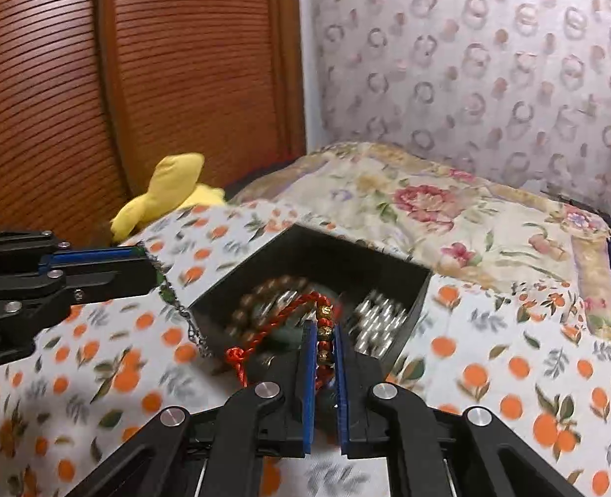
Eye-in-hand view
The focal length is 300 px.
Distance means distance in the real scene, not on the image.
distance point [533, 36] to point [183, 157]: 1.924 m
straight-line distance point [223, 339] to point [324, 164]: 1.070 m
direct distance point [294, 337]–point [395, 5]: 2.089 m
point [183, 157] depth estimate: 0.569 m
camera range to point [395, 5]: 1.412 m
depth reading for point [102, 332]: 0.250 m
point [533, 36] or point [223, 339] in front: point [223, 339]
